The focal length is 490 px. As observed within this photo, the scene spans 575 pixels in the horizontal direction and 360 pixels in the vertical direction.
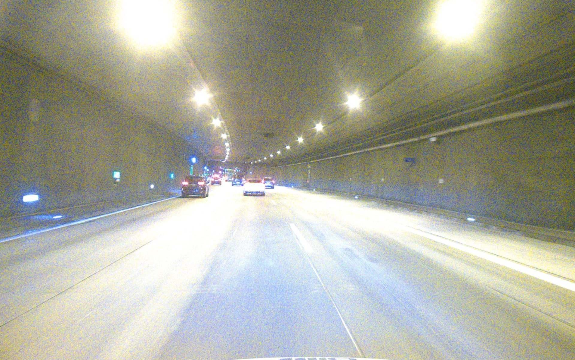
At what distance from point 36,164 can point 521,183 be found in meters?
16.2

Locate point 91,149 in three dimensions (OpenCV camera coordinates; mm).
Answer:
(-8795, -1319, 21896)

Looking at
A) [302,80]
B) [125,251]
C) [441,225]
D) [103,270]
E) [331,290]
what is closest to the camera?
[331,290]

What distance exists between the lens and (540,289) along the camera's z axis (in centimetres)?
675

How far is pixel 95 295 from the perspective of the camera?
20.4 ft

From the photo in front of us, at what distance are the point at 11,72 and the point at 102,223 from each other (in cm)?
510

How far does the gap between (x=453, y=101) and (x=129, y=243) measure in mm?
15562

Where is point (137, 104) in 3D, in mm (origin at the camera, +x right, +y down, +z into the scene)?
(-8212, -3937, 26704)

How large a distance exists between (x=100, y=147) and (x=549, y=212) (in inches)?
750

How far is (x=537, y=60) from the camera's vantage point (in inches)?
529

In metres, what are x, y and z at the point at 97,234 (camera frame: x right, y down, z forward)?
(-4.88, 1.34, 12.56)

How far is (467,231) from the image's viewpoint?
14.1m

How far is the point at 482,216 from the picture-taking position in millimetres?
18195

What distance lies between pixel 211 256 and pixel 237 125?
27.5 m

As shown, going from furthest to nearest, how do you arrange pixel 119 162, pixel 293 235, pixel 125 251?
pixel 119 162, pixel 293 235, pixel 125 251

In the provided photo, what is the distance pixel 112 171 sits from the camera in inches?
998

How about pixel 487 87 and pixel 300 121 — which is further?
pixel 300 121

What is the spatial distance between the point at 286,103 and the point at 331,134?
15.8 meters

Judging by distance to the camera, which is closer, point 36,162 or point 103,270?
point 103,270

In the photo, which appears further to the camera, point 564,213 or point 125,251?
point 564,213

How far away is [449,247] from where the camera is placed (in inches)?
425

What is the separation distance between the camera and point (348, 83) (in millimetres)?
18615

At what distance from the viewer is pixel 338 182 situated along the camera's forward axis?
158ft
